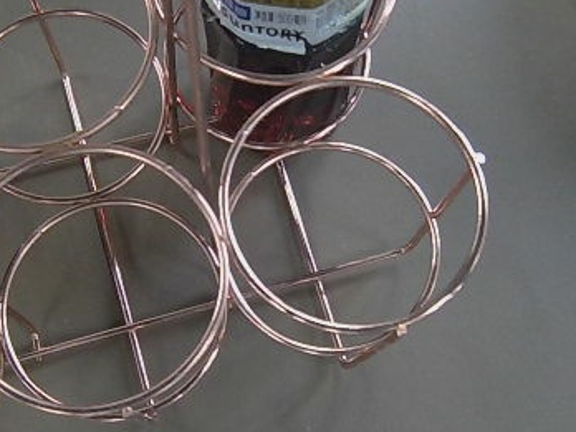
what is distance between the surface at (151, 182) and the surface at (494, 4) 0.199 m
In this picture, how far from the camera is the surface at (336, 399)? 0.344 m
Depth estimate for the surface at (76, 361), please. 0.339 m
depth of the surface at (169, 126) 0.346 m
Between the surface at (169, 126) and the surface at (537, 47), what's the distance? 0.194 m
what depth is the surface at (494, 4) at 0.409 m
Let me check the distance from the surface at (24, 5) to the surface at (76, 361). 0.183 m
